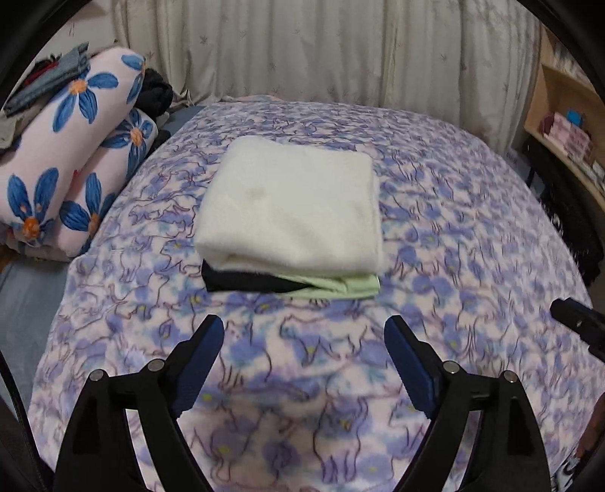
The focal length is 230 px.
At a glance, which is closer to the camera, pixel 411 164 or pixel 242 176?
pixel 242 176

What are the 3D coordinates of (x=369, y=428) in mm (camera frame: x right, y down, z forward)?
(82, 206, 215)

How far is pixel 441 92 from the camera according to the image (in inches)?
34.58

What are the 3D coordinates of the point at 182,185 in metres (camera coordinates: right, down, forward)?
(-0.292, -0.175, 0.502)

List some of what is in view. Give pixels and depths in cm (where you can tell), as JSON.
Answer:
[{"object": "curtain", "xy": [303, 49]}, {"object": "purple floral blanket", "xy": [454, 246], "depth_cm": 40.5}, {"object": "white fleecy garment", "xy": [291, 204], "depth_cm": 33.7}]

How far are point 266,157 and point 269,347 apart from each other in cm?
32.3

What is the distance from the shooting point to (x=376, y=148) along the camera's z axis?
62.1 centimetres

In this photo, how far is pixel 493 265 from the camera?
380 mm

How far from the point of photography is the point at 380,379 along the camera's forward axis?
258mm

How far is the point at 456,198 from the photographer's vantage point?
20.16 inches

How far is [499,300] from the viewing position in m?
0.327

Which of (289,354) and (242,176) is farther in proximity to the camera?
(242,176)

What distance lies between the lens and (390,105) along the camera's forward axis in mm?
1010

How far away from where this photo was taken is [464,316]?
1.026 feet

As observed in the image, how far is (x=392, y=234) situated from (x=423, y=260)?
0.257ft

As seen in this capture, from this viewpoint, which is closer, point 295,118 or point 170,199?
point 170,199

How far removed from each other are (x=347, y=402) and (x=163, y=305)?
297 millimetres

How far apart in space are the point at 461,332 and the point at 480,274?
151mm
